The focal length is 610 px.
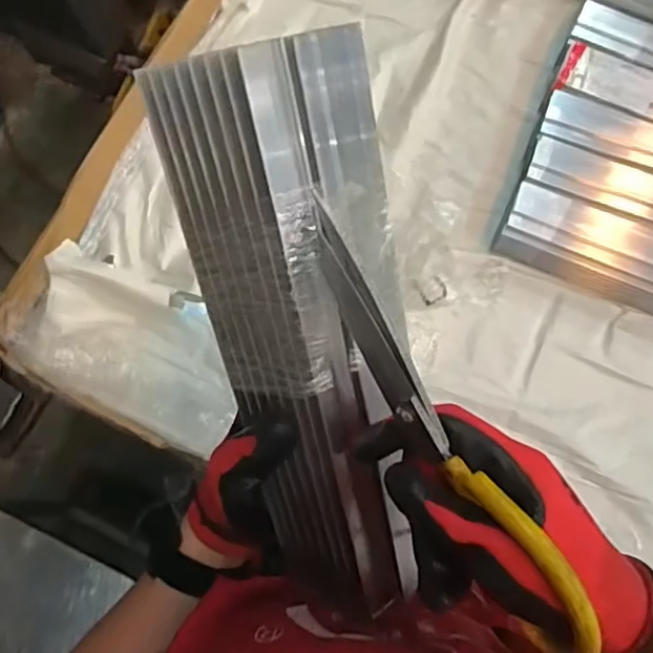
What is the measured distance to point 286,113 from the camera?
0.837ft

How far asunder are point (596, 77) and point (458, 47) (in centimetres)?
21.4

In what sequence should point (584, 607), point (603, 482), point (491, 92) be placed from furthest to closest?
point (491, 92) > point (603, 482) > point (584, 607)

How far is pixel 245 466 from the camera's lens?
13.03 inches

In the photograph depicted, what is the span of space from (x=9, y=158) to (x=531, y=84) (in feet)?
4.51

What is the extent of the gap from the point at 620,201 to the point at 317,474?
2.588ft

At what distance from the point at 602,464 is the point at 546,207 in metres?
0.35

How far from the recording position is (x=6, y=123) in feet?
5.33

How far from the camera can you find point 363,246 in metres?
0.30

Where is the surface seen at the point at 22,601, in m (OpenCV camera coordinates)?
(-0.411, 0.371, 0.830)

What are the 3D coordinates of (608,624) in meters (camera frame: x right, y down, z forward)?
(0.119, 0.126, 0.260)

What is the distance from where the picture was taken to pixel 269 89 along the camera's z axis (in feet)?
0.81

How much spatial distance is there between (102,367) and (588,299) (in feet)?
2.23

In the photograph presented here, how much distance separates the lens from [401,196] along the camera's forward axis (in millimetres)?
890

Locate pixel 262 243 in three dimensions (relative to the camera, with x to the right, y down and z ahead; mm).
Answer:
(-28, -37, 273)

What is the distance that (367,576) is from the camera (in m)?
0.37

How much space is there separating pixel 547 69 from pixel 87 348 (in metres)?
0.81

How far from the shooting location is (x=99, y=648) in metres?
0.38

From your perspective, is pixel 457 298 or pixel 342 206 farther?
pixel 457 298

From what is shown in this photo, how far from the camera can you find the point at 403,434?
29.7 centimetres

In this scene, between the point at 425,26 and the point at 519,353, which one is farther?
the point at 425,26

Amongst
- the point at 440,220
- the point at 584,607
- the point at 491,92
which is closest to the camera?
the point at 584,607

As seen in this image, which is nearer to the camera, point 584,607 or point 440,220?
point 584,607
